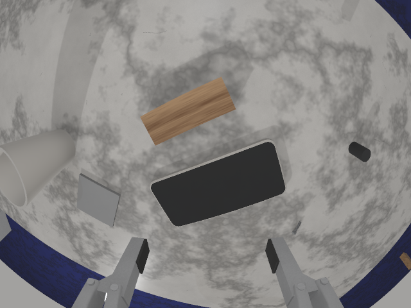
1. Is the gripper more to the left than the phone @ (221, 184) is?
yes
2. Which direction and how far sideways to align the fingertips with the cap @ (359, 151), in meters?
0.173 right
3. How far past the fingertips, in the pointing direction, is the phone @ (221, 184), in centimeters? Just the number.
9.1
